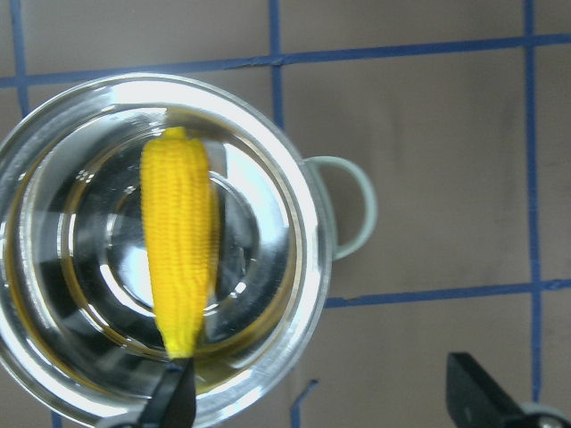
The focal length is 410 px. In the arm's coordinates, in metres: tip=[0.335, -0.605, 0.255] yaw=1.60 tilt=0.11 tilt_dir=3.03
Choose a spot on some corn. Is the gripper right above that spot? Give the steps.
Corn: at (177, 198)
Spot straight below the gripper: (304, 304)
Gap right in the image: about -0.089 m
Gap up in the image: about 0.073 m
Image right, in the arm's axes = (cos(yaw), sin(yaw)) = (cos(1.60), sin(1.60)) = (-0.029, 1.000)
Image up, in the arm's axes = (-sin(yaw), cos(yaw)) = (-1.000, -0.029)
Move = gap right * image right + gap up * image up = -0.089 * (-0.029, 1.000) + 0.073 * (-1.000, -0.029) = (-0.070, -0.091) m
Target = tip + move = (0.335, -0.605) + (-0.070, -0.091) = (0.265, -0.696) m
Length of the move = sqrt((-0.070)^2 + (-0.091)^2) = 0.115 m
Lined up (within 0.02 m)? 0.115 >= 0.02, so no
